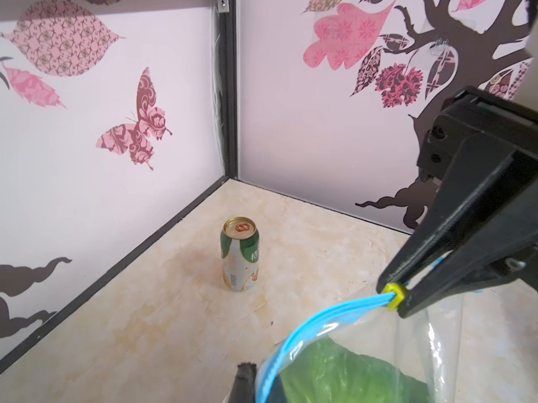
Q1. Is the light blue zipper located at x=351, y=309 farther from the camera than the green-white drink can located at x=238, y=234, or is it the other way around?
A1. The green-white drink can.

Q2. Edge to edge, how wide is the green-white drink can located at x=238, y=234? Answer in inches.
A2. ~2.4 inches.

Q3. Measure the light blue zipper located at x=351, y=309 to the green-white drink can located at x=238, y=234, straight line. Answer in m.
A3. ~0.344 meters.

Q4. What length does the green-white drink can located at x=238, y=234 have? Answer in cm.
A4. ~12.1 centimeters.

